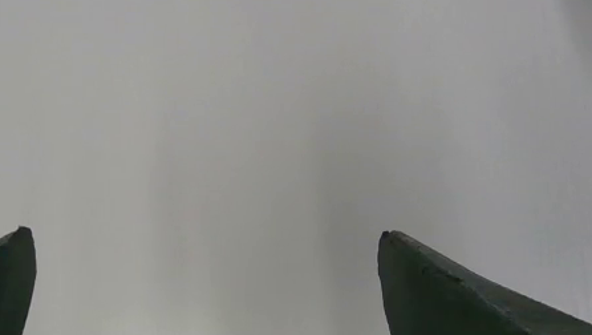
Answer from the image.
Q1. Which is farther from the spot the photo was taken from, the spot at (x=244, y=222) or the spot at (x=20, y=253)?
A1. the spot at (x=244, y=222)

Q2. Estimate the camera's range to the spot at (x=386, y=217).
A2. approximately 297 millimetres

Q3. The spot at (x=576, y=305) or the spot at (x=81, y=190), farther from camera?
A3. the spot at (x=81, y=190)

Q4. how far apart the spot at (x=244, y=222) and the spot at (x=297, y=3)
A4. approximately 133 millimetres

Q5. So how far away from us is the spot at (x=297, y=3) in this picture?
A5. approximately 342 millimetres

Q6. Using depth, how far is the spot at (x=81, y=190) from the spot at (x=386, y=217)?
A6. approximately 195 millimetres

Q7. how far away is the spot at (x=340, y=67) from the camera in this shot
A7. approximately 324 millimetres

